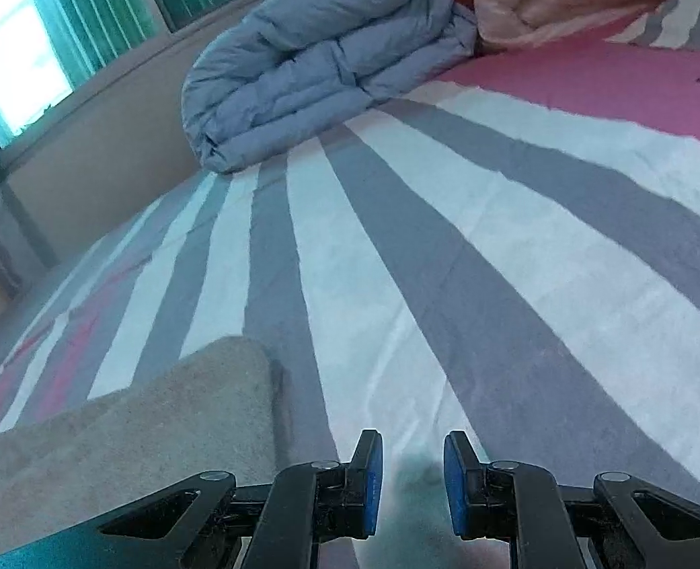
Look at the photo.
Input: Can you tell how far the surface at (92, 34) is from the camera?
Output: 252.3 cm
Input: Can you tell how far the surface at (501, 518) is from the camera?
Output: 8.3 cm
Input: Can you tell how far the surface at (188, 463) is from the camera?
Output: 22.4 cm
